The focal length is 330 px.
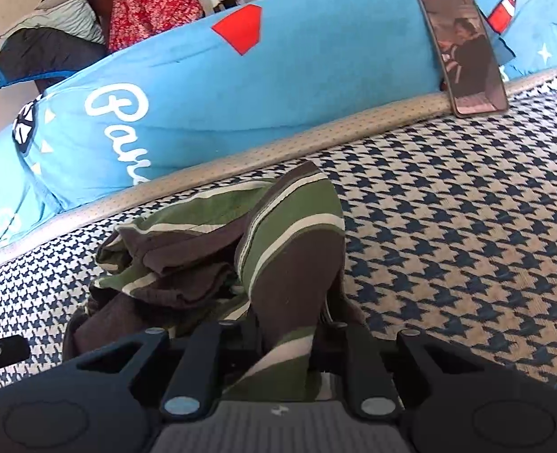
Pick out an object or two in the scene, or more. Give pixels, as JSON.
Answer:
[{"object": "striped shirt", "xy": [232, 250]}]

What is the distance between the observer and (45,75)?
110.2cm

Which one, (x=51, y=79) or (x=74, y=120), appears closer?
(x=74, y=120)

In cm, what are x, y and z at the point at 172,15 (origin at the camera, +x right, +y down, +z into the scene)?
(-39.9, -79.8, 103.0)

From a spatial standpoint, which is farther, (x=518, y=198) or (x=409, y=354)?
(x=518, y=198)

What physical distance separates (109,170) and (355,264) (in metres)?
0.336

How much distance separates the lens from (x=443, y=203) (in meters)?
0.254

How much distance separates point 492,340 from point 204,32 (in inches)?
16.11

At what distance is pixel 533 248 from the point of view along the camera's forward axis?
7.70 inches

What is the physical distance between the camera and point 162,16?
1037 millimetres

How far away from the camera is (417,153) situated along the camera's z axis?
0.305 metres

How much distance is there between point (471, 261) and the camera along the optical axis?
211 mm

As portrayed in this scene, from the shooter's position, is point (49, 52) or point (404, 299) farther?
point (49, 52)

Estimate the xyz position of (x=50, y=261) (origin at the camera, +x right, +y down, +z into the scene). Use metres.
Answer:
(-0.306, 0.046, 0.371)

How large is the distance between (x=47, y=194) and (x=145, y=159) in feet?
0.567

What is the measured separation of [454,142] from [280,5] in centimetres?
24.8

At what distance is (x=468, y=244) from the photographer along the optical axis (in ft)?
0.722

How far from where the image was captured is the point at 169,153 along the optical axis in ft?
1.288
